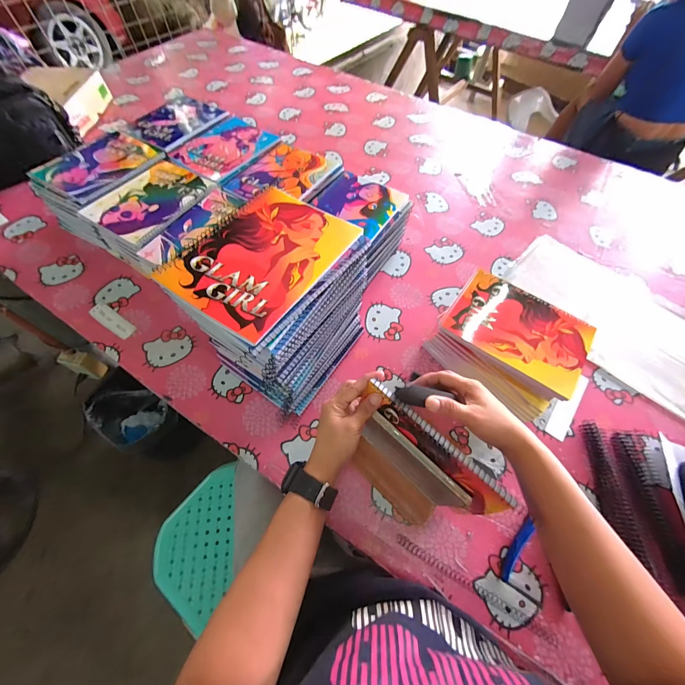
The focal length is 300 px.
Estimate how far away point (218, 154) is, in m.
0.657
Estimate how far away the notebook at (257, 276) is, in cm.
34.7
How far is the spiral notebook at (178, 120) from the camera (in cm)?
72.3
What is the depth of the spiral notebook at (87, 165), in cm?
61.6
